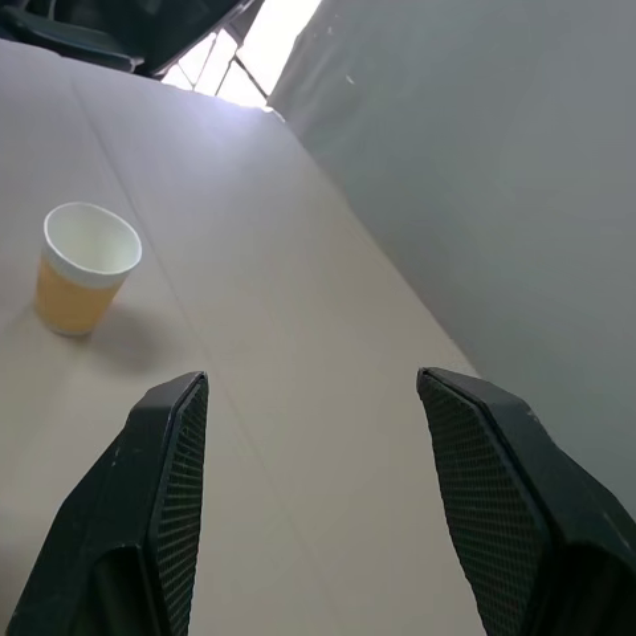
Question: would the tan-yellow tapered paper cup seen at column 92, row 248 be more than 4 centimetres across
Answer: Yep

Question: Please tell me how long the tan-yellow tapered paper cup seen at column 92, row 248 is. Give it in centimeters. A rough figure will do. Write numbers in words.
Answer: Ten centimetres

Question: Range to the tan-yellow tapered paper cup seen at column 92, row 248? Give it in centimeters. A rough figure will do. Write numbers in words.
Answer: Forty-one centimetres

